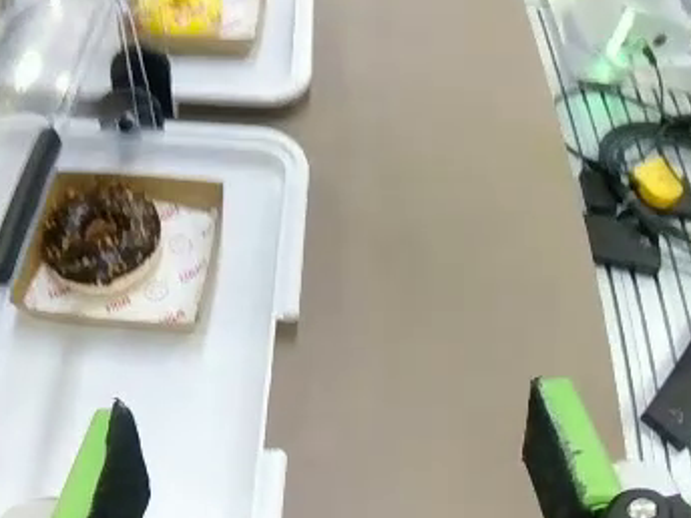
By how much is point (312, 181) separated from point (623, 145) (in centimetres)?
50.9

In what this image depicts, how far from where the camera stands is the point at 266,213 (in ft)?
1.987

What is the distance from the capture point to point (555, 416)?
11.9 centimetres

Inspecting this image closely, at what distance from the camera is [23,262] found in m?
0.500

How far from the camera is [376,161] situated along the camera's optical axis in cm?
69.2

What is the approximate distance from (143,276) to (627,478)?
46.4 centimetres

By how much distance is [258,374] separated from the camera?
1.678 feet

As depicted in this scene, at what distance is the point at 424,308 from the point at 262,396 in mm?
161

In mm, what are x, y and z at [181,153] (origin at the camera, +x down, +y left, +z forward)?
(-92, 143, 622)

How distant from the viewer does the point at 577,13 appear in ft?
3.302

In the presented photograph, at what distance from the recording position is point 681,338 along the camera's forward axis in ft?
2.692

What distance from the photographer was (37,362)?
1.532 feet

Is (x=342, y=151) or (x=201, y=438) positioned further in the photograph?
(x=342, y=151)

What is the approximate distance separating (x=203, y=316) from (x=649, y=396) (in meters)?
0.513

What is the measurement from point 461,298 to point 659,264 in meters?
0.404

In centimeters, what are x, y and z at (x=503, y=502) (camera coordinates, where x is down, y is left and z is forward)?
(17.4, -11.5, 49.4)

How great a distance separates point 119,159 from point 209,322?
0.595 feet

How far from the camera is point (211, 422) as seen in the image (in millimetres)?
481

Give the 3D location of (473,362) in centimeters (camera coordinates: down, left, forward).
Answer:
(8.1, -10.1, 56.5)
